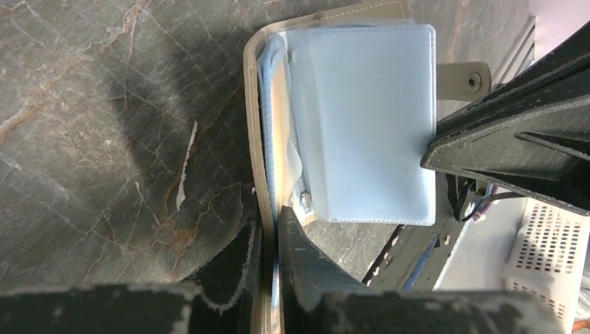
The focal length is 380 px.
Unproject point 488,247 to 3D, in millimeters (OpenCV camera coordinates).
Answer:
(290, 121, 577)

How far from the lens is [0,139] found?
96mm

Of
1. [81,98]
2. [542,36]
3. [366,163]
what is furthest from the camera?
[542,36]

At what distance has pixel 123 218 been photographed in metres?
0.13

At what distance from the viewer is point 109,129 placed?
0.12m

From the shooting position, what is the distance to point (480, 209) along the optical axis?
1.571 feet

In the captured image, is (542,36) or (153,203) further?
(542,36)

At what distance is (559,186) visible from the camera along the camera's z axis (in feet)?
0.56

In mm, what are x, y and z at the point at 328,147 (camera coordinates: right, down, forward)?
(14, -8, 162)

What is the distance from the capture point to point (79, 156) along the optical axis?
0.367 ft

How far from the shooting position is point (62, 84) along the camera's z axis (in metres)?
0.10

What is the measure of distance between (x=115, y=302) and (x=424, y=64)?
0.14 m

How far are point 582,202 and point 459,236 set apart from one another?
0.950 feet

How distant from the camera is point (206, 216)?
0.505 ft

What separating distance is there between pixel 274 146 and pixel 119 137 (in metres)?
0.05

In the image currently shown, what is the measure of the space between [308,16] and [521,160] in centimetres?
11.5

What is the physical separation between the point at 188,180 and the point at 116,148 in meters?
0.03

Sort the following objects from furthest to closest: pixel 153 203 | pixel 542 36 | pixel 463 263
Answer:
1. pixel 542 36
2. pixel 463 263
3. pixel 153 203

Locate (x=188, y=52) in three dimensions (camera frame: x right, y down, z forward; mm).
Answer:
(-39, -42, 137)

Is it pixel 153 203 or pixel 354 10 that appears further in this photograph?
pixel 354 10

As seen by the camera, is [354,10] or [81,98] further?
[354,10]

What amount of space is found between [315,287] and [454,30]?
33.6 cm

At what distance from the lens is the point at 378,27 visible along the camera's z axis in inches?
5.52
